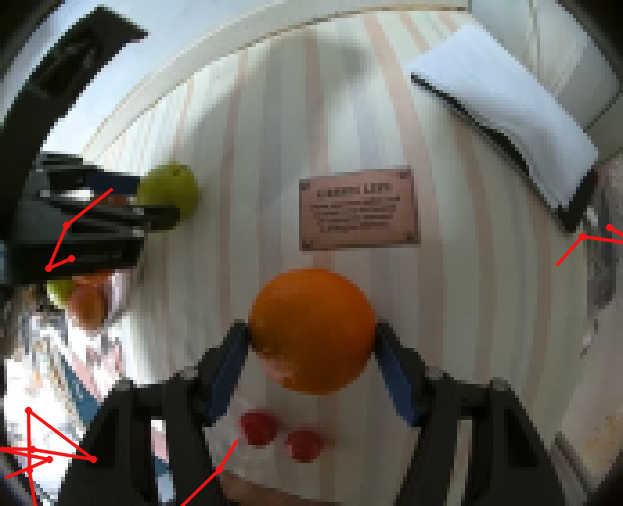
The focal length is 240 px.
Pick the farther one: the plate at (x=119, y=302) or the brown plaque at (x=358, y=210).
the plate
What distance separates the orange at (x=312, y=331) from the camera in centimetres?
9.5 cm
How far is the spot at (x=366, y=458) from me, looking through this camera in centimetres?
13.0 cm
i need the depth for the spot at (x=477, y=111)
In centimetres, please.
10.0 cm
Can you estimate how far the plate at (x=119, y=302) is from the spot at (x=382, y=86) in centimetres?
35.0 cm
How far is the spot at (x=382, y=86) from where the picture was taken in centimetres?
13.7 cm
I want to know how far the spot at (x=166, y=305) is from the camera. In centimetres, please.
20.2 cm
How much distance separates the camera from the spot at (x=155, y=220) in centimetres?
14.1 cm
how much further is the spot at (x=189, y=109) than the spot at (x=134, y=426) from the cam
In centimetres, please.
16.6 cm
